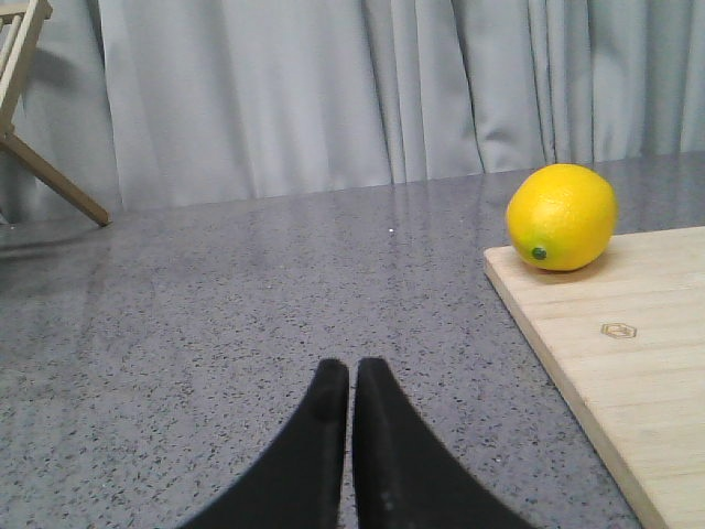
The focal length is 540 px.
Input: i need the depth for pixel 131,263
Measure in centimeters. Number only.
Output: 54.3
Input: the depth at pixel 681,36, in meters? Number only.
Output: 0.682
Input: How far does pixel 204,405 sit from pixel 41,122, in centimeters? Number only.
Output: 56.8
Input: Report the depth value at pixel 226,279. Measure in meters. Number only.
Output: 0.477
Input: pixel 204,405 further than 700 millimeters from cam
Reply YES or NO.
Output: NO
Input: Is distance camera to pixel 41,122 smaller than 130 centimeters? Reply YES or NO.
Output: YES
